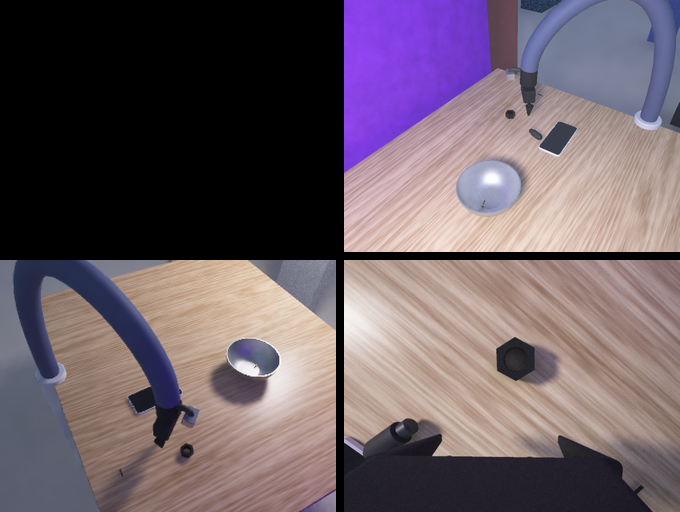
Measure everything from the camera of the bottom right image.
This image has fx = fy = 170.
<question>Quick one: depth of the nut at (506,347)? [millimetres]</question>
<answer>around 141 mm</answer>
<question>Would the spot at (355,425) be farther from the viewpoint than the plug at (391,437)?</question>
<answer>yes</answer>
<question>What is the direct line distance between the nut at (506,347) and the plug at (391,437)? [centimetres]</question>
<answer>around 12.8 cm</answer>
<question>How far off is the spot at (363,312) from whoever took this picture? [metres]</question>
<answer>around 0.158 m</answer>
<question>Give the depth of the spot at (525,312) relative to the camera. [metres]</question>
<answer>around 0.153 m</answer>
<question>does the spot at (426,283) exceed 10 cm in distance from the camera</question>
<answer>yes</answer>
